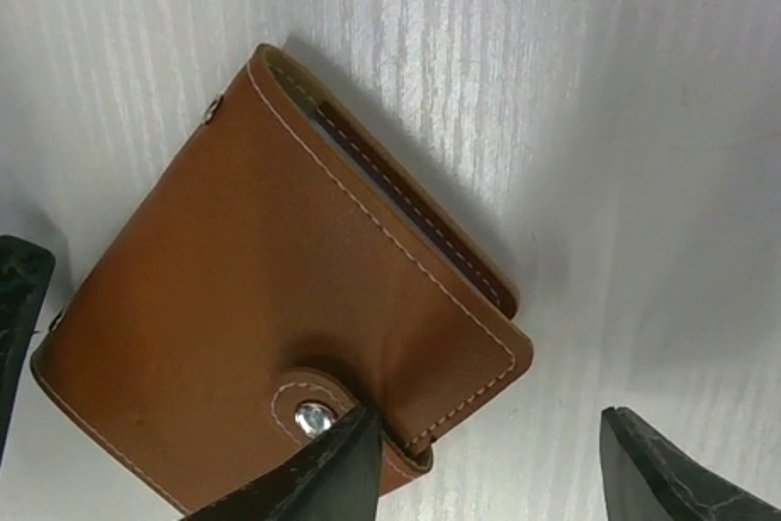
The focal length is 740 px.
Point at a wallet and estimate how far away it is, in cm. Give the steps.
Position in the image: (291, 294)
Edges: (144, 202), (427, 471)
Apparent size = √((427 - 144)² + (471 - 202)²) = 390 px
Physical size ≈ 8.2 cm
Distance from the camera = focal length × physical size / apparent size = 740 × 8.2 / 390 = 15.6 cm
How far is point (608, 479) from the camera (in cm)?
14.1
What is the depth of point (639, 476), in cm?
10.8
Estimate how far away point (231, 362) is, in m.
0.163
